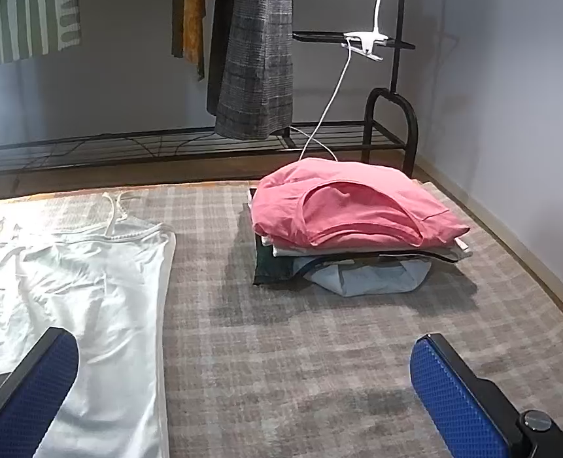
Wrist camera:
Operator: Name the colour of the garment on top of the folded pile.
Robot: Pink
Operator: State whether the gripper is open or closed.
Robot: Open
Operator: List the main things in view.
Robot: Folded clothes, a white top, a checked cloth surface, a black rack, hanging garments, a white cable, gripper fingers
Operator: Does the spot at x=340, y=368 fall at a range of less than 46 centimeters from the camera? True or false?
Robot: True.
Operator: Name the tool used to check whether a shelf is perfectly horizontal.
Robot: A spirit level
